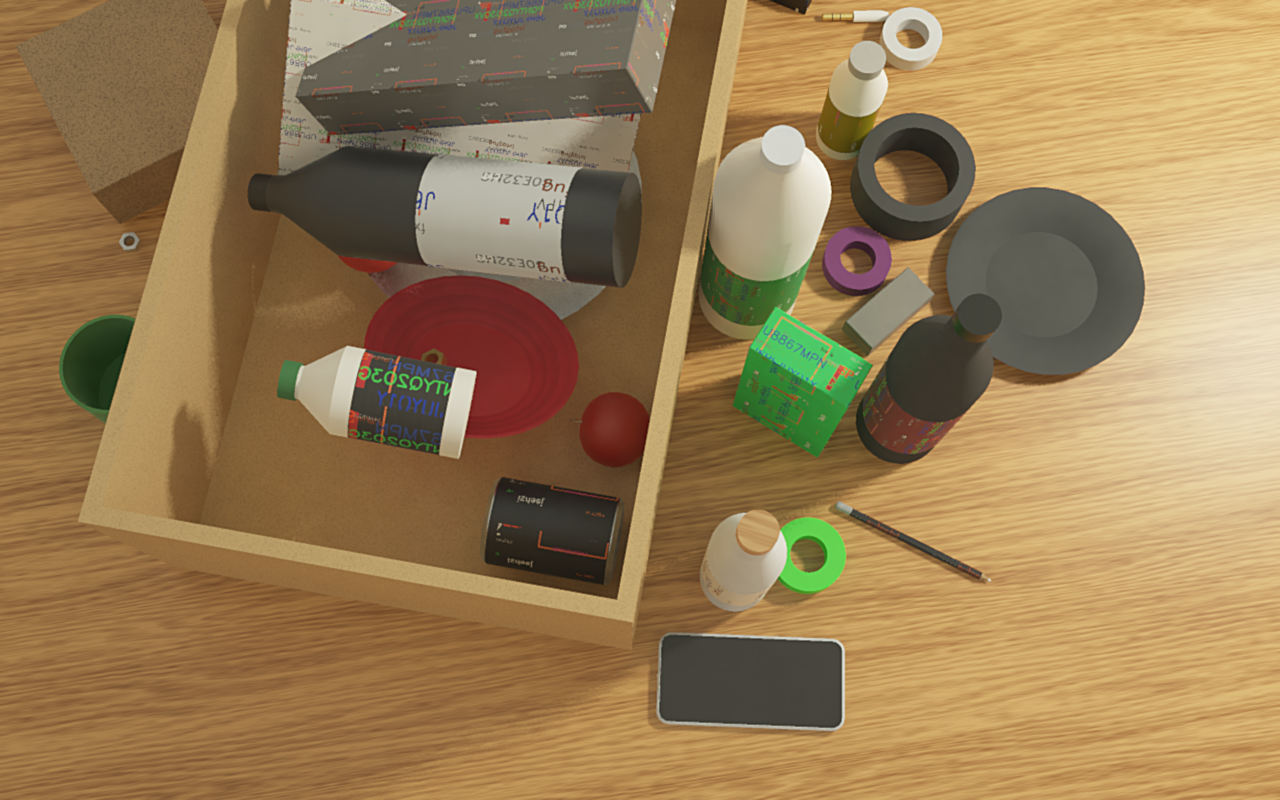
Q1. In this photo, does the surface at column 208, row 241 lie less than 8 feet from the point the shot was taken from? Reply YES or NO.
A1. YES

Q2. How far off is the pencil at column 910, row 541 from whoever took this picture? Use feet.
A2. approx. 4.0 feet

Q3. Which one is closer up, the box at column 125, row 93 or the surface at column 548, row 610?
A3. the surface at column 548, row 610

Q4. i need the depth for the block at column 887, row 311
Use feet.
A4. approx. 4.1 feet

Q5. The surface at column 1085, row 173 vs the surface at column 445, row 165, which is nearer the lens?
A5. the surface at column 445, row 165

